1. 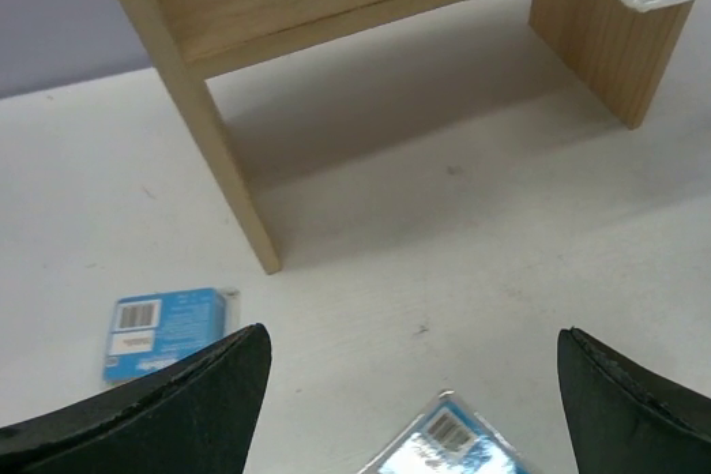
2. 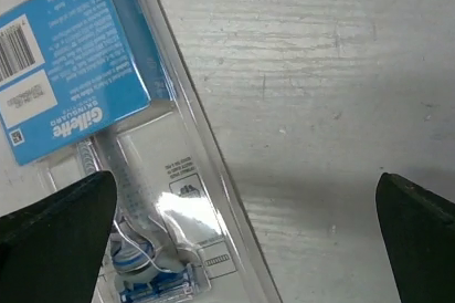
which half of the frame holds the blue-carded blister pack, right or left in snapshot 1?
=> left
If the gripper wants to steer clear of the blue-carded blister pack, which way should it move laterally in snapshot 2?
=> right
